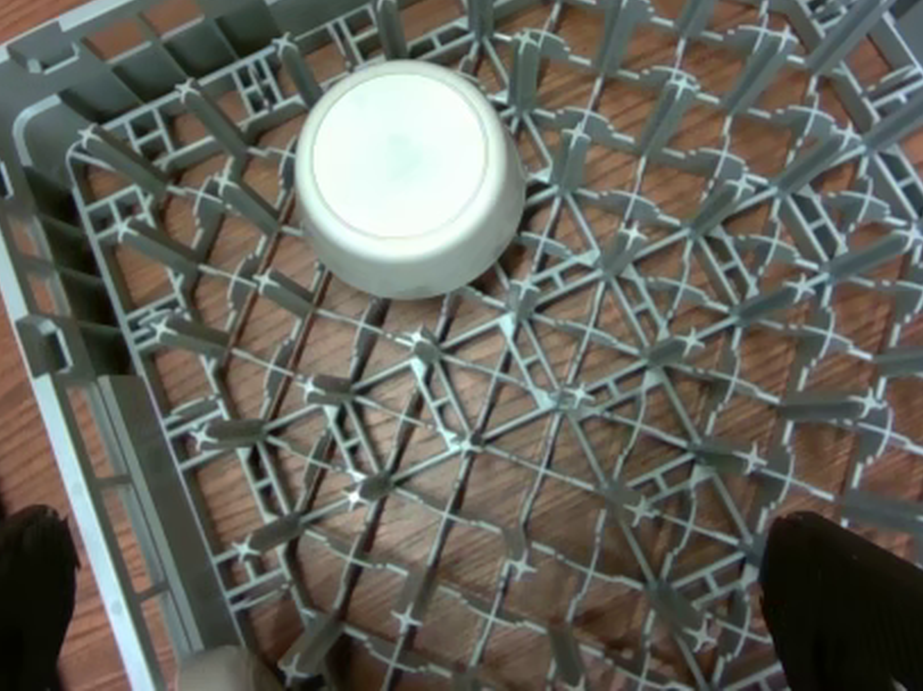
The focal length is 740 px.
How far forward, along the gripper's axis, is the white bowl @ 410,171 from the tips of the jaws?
around 253 millimeters
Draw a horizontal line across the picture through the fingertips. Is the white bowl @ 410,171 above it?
yes
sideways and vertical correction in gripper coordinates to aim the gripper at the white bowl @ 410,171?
left by 4 millimeters and down by 24 millimeters
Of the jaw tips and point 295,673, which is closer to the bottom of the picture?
point 295,673
